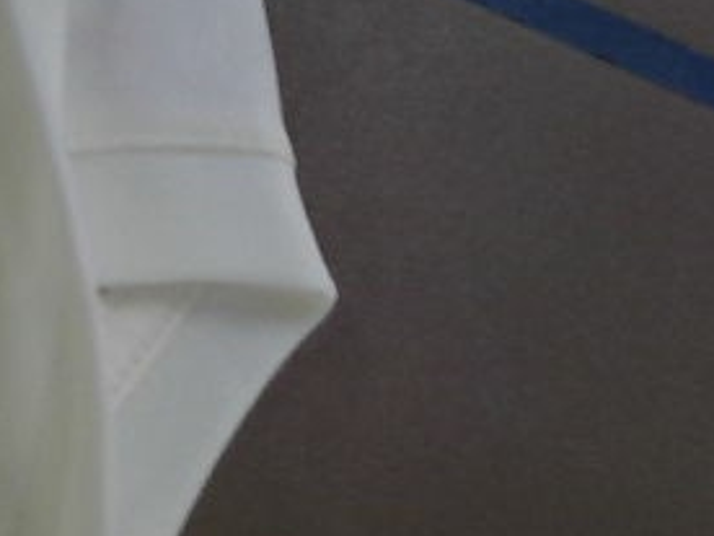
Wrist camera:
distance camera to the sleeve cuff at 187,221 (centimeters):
17.1
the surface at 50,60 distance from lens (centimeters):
17.3
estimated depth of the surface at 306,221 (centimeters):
18.7
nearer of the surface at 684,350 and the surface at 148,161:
surface at 148,161
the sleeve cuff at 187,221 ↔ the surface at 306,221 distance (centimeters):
2.3
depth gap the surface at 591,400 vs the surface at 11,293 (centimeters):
3.6
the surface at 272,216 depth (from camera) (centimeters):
17.6
